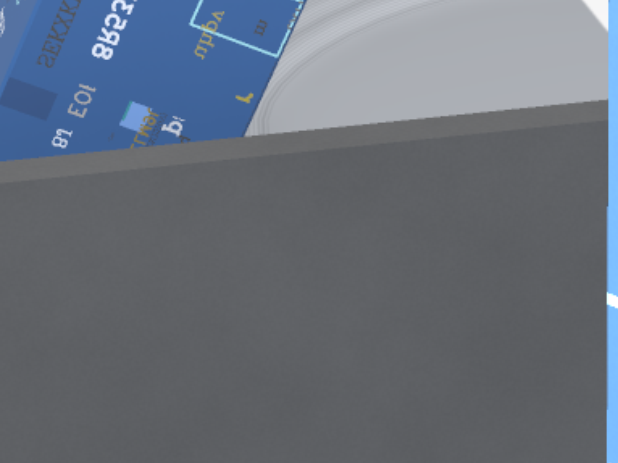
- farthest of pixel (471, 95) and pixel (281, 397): pixel (471, 95)
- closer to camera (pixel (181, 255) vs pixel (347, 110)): pixel (181, 255)
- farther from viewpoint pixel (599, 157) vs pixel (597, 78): pixel (597, 78)
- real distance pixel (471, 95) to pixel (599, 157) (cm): 14.0
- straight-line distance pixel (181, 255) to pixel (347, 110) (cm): 16.2
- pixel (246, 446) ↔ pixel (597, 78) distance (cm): 16.9
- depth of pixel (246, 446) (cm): 47.6
